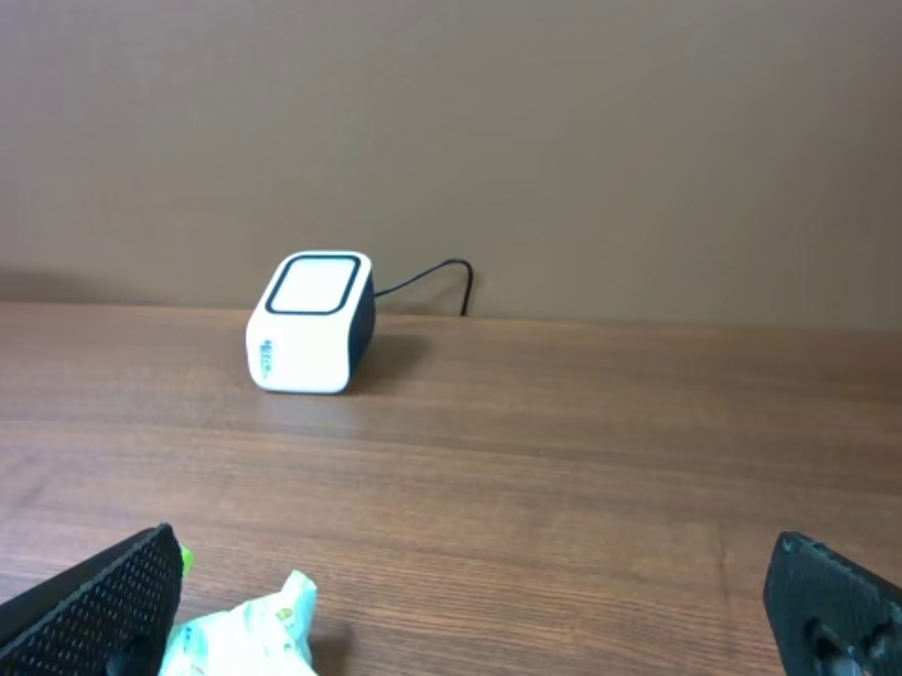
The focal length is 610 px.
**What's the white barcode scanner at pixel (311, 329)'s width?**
10.4 cm

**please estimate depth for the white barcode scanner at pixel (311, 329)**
49.2 cm

